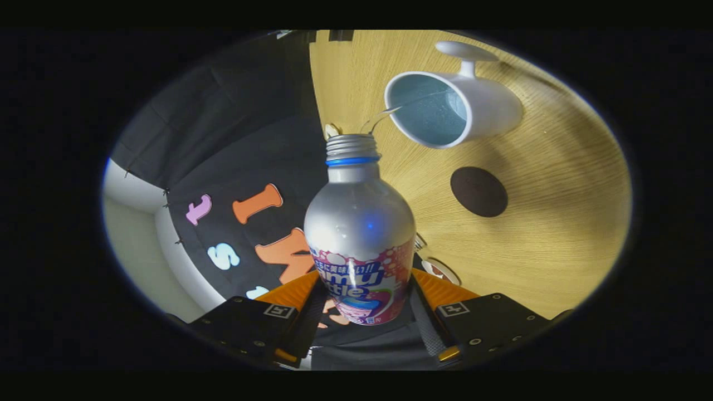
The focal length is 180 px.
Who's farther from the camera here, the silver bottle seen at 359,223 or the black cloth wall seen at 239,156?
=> the black cloth wall
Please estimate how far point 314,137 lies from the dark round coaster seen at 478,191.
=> about 93 cm
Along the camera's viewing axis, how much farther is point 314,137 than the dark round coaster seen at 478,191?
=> about 64 cm
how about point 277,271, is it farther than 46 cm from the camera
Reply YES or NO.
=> YES
